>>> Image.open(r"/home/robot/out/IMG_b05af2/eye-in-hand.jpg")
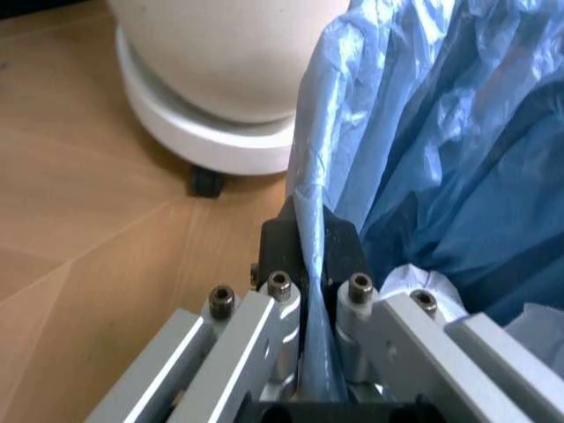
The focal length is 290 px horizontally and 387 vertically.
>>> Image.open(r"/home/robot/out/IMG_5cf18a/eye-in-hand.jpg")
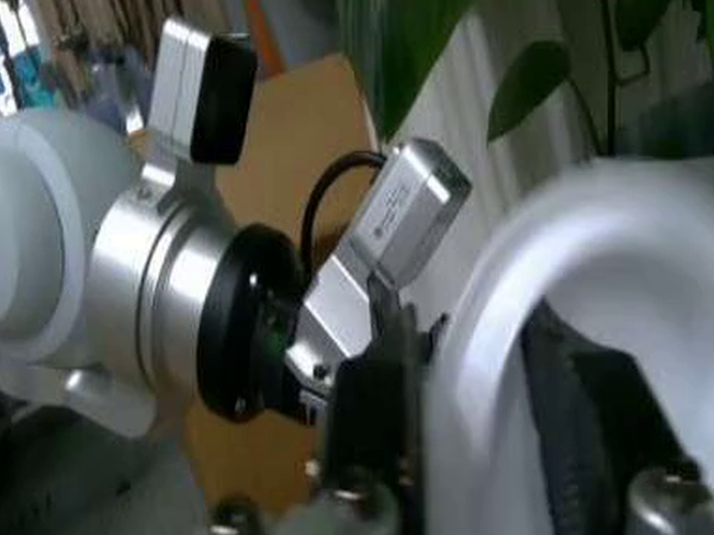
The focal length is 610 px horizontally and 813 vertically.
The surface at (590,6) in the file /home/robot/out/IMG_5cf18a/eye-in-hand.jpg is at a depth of 53.3 centimeters.
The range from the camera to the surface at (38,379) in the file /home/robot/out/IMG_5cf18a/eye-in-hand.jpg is 31.2 centimeters.
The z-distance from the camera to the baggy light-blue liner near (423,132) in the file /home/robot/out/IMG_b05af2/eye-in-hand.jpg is 19.4 centimeters.
